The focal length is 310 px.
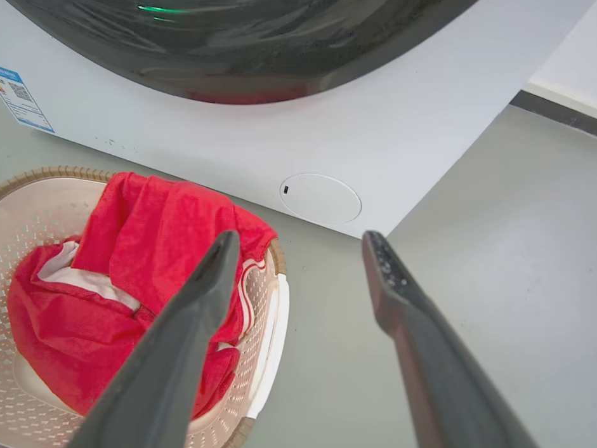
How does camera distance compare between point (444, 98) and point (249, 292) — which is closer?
point (444, 98)

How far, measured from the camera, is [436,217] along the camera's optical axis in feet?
1.94

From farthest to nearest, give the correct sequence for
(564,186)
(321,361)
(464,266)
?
(564,186)
(464,266)
(321,361)

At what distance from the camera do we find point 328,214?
18.33 inches

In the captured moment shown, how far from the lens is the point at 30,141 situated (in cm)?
51.5

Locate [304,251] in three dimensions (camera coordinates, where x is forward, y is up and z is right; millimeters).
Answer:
(501, -43, 9)

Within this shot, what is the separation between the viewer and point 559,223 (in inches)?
25.29

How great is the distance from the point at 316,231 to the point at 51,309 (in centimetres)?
36.3

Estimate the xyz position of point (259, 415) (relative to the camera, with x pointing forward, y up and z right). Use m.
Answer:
(0.374, -0.231, -0.047)

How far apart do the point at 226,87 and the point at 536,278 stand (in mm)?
609

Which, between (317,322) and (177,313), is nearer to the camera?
(177,313)

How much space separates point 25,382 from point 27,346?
47mm

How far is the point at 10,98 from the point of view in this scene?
1.452ft

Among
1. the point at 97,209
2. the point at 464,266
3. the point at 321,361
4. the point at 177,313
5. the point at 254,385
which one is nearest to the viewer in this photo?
the point at 177,313

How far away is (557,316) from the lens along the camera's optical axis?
0.52m

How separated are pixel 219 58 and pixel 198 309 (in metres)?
0.22

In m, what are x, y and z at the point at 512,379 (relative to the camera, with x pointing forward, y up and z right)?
(0.452, -0.227, 0.312)

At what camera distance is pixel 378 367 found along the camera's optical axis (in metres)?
0.43

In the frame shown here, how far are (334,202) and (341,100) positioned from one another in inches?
6.50

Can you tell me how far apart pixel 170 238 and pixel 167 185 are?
0.06 m

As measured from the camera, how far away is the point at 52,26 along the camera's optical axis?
0.27 meters

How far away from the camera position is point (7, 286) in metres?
0.33

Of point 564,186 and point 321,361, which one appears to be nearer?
point 321,361
